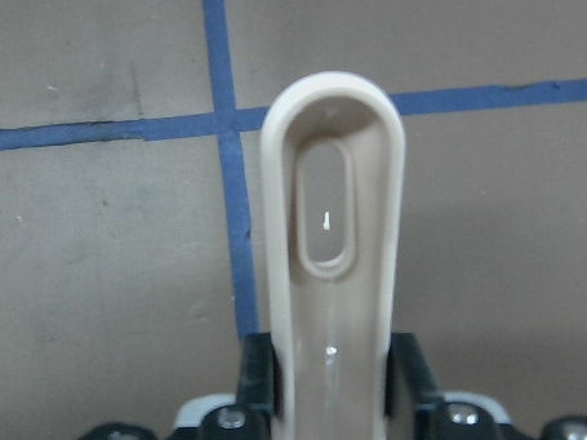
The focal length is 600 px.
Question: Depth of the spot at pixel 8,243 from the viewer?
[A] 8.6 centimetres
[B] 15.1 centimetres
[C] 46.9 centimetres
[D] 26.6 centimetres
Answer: D

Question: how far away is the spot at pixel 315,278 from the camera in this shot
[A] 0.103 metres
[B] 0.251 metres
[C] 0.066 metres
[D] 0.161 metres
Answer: D

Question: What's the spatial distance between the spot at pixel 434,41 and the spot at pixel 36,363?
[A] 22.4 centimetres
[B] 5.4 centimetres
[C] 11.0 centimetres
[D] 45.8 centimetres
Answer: A

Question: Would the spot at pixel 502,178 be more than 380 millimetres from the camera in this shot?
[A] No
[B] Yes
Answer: A

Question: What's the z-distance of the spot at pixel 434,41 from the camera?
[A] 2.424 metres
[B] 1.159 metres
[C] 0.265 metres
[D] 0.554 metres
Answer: C

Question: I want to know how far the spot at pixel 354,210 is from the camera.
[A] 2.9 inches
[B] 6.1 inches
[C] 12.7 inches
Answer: B

